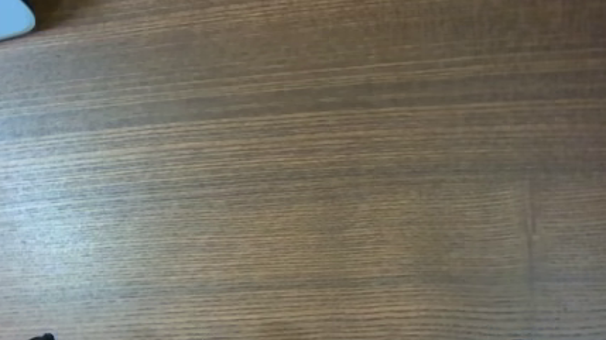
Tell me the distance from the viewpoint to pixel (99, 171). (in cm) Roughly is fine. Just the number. 27
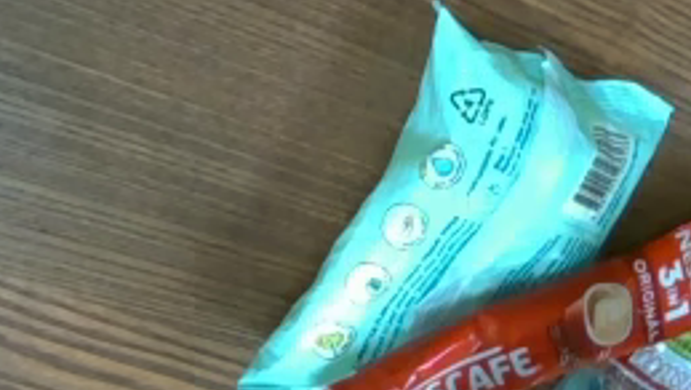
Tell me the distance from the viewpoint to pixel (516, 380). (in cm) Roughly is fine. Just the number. 24
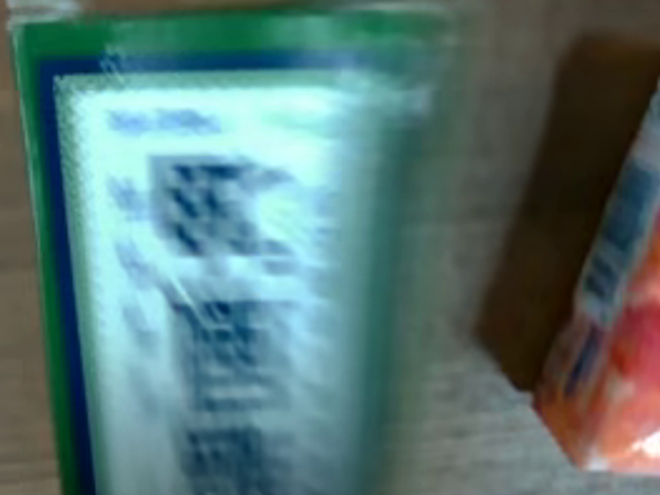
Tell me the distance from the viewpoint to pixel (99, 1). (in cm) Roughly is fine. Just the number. 13
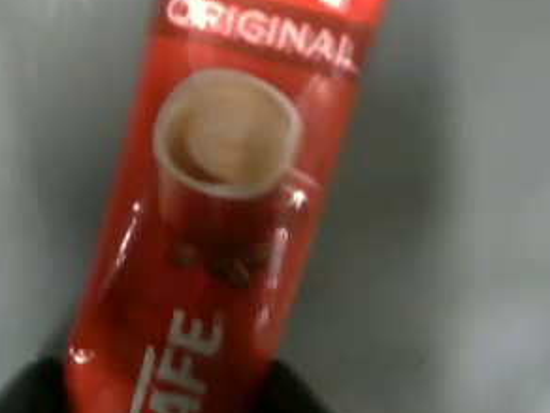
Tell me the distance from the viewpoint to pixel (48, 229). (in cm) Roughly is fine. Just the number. 9
